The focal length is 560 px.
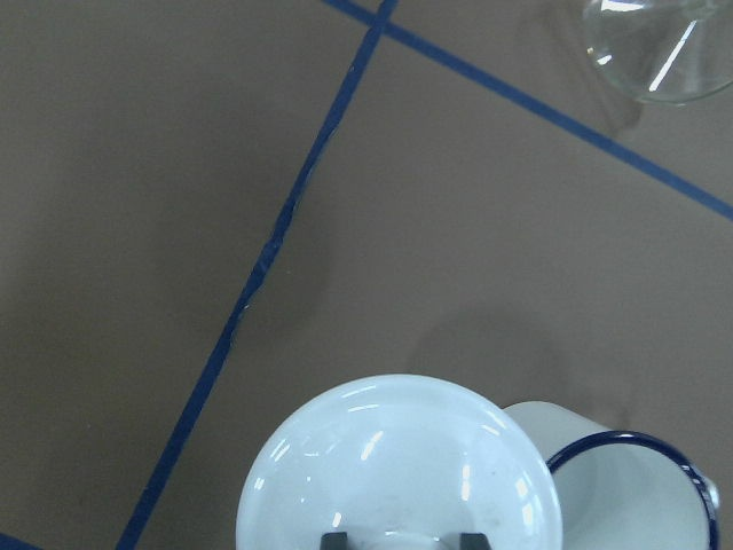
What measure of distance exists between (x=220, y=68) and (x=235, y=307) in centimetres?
15.0

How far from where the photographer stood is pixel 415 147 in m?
0.363

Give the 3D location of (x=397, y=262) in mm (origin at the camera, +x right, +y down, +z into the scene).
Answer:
(-11, -8, 359)

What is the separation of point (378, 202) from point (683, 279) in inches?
8.67

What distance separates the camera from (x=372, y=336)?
35.5 centimetres

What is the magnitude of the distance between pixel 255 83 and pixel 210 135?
0.144 feet

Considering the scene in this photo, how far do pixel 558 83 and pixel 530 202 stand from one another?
0.085m

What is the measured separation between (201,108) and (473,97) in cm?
17.4

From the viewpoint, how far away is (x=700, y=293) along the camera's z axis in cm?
39.5

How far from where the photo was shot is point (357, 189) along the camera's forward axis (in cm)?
35.6

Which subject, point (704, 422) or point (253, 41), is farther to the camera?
point (704, 422)

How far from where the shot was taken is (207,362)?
340mm

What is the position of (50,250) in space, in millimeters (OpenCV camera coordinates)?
(-217, -15, 331)

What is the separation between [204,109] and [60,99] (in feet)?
0.278

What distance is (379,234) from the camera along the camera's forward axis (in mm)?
357

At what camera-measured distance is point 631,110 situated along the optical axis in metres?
0.387

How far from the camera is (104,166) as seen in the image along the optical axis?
337 millimetres

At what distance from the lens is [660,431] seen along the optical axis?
388mm

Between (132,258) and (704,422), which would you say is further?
(704,422)

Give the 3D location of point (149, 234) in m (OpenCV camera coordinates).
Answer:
(-0.161, -0.025, 0.338)
